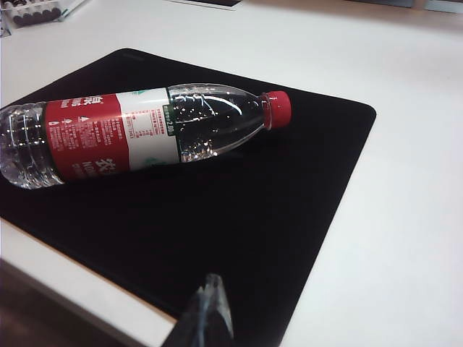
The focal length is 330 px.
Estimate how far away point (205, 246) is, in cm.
22.4
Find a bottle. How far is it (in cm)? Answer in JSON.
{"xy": [56, 142], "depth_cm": 23.6}
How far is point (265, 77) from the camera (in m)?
0.41
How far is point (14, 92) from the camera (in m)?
0.39
